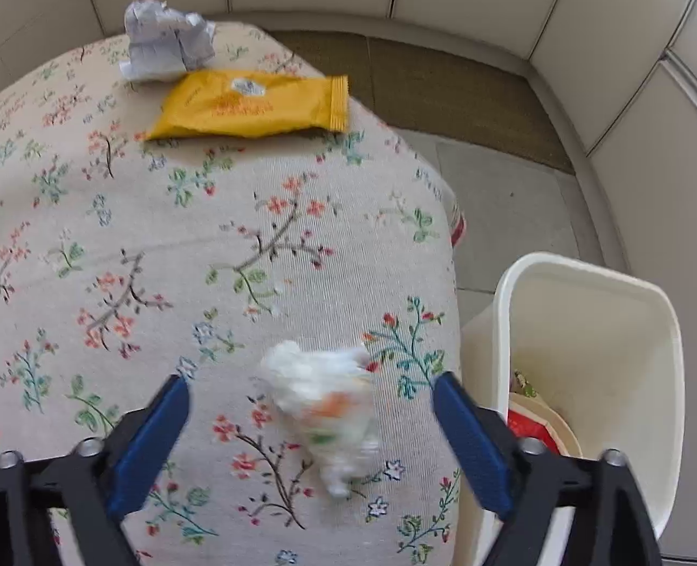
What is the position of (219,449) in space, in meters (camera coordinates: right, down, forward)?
(-0.052, 0.070, 0.119)

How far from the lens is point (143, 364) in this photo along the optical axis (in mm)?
127

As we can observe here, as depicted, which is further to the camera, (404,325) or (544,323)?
(544,323)

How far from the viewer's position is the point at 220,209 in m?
0.163

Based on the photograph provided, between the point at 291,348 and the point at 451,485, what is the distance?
0.096m

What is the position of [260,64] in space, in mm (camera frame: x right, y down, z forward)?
(-66, -178, 221)

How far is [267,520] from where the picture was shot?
0.361ft

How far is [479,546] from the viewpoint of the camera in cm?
11.1

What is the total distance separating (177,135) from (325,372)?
16.6 centimetres

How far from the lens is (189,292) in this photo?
5.64 inches

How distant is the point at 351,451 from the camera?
10.9 centimetres

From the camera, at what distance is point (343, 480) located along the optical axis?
11.0cm

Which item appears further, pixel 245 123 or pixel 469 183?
pixel 469 183

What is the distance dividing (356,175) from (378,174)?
14 mm

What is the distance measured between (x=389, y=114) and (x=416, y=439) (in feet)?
1.979

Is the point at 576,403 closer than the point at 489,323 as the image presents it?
No

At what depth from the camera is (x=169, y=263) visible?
0.147 metres
